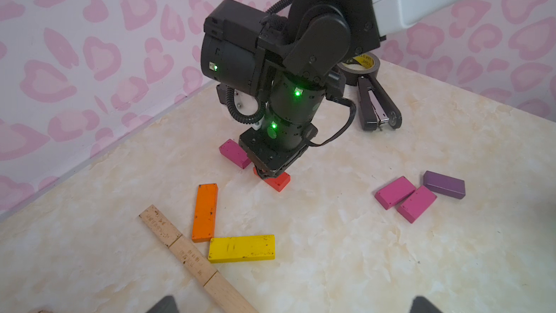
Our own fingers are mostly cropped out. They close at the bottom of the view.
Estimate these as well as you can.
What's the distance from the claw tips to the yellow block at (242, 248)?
Roughly 25.0 cm.
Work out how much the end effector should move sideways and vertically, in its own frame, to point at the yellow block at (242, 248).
It's 7.0 cm to the left and 14.9 cm down in the gripper's frame.
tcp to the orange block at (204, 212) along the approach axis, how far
Around 23.7 cm to go.
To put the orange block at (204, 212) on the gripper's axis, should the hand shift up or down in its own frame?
In the gripper's own frame, pointing straight at the orange block at (204, 212) requires the gripper to move down.
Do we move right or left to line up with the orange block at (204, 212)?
It's left for the orange block at (204, 212).
